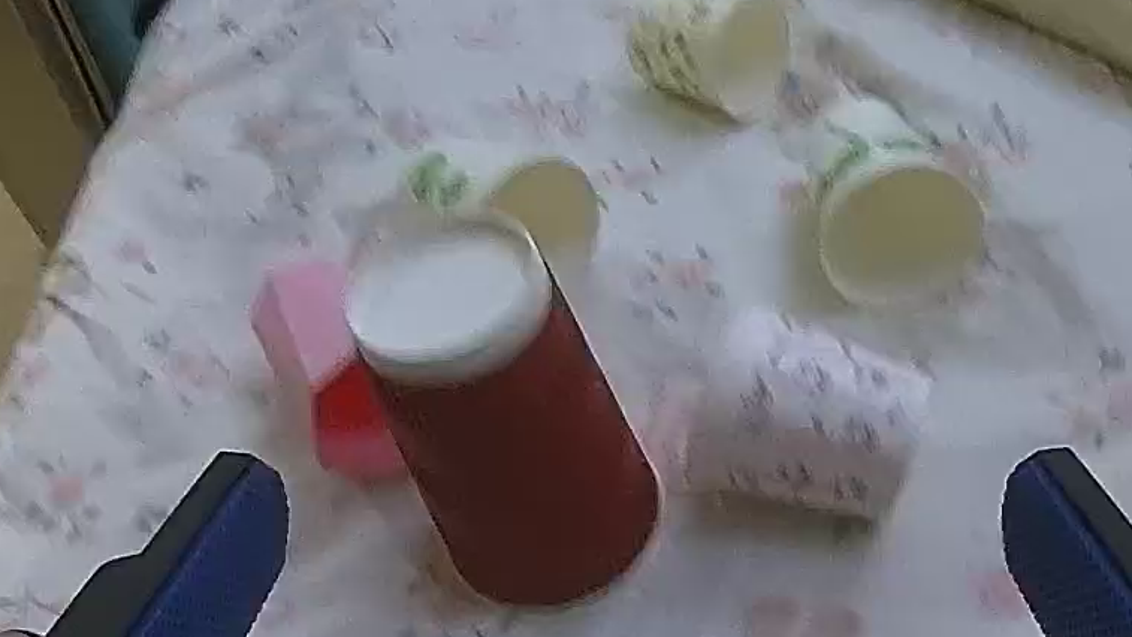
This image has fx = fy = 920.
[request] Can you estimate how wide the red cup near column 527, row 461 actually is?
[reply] The real width of the red cup near column 527, row 461 is roughly 6.4cm.
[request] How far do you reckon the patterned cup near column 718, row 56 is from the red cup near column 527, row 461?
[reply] The segment joining the patterned cup near column 718, row 56 and the red cup near column 527, row 461 has a length of 27.2cm.
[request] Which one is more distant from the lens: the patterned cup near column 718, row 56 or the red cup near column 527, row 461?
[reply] Measured from the camera, the farther of the patterned cup near column 718, row 56 and the red cup near column 527, row 461 is the patterned cup.
